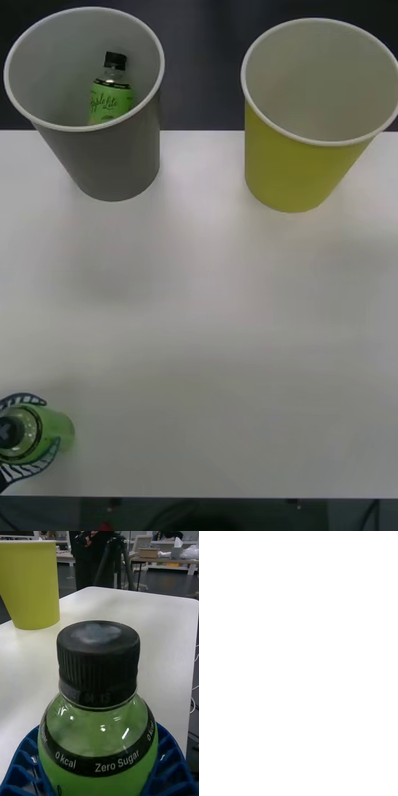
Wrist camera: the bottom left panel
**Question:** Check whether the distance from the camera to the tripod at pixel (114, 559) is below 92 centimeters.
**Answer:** No

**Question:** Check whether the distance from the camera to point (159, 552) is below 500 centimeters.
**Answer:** Yes

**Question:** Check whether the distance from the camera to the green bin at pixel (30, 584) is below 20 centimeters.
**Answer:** No

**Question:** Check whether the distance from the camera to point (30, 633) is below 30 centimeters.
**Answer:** No

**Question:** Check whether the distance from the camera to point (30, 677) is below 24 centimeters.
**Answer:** No

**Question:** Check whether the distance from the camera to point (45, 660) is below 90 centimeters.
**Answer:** Yes

